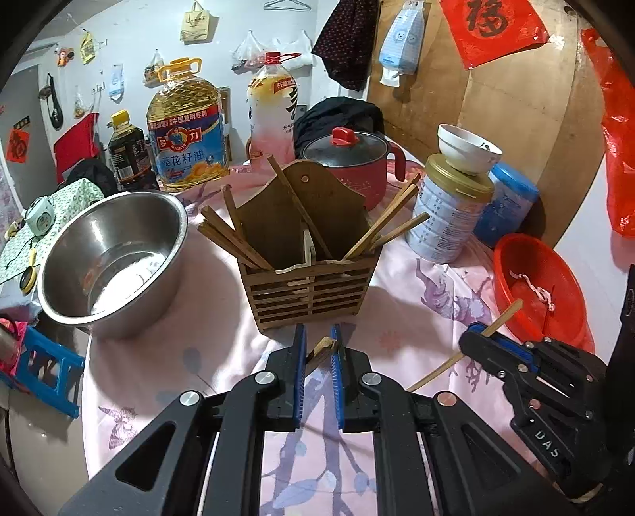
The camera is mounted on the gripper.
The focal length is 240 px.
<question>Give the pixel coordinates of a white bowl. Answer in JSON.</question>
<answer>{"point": [468, 149]}</answer>
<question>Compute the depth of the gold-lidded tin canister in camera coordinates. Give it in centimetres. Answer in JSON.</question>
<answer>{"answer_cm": 35.3}</answer>
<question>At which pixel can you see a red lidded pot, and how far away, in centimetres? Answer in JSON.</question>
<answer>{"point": [349, 159], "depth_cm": 38.7}</answer>
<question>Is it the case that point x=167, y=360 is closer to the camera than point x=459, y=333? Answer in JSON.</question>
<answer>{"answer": true}</answer>
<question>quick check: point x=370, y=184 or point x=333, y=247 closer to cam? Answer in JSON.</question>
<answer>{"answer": "point x=333, y=247"}</answer>
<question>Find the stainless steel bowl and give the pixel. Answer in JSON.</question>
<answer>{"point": [111, 254]}</answer>
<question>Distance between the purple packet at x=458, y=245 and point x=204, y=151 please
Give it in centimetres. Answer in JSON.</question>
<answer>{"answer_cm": null}</answer>
